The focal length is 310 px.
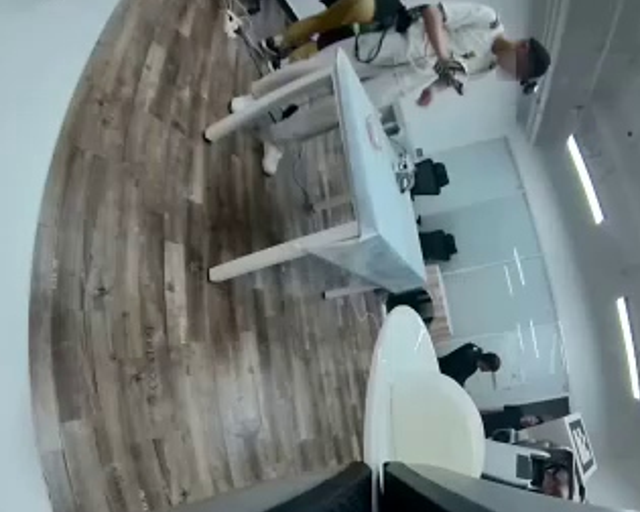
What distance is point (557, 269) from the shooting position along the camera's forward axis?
124.23 inches

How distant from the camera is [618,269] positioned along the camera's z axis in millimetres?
2745

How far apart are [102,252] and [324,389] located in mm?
1429

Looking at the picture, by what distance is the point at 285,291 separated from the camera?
68.01 inches

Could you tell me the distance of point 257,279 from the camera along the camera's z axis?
1.531 m

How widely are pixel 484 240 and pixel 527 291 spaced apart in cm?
88.6

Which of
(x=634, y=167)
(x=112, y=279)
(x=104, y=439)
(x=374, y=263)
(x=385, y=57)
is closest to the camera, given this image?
(x=104, y=439)

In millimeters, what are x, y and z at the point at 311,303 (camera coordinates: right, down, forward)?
(-55, 300, 1952)

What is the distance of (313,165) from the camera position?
8.097 feet

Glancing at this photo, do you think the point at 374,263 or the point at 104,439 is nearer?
the point at 104,439

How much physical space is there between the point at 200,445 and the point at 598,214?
12.195ft

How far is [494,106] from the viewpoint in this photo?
3.614 metres

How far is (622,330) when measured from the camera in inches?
99.63

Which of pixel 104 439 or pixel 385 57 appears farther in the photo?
pixel 385 57

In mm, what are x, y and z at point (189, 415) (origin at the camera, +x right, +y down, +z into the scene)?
(-477, 540, 976)

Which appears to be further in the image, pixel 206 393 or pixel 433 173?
pixel 433 173

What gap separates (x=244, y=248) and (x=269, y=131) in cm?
76.4

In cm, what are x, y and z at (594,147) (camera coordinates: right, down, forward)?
(341.6, -159.0, 304.1)

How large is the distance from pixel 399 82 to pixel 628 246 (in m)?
3.358

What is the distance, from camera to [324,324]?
203.8 cm

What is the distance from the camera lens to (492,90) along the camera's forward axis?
3.374 m

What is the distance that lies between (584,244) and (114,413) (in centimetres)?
453.7

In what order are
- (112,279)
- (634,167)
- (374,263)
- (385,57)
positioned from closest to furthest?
1. (112,279)
2. (374,263)
3. (385,57)
4. (634,167)
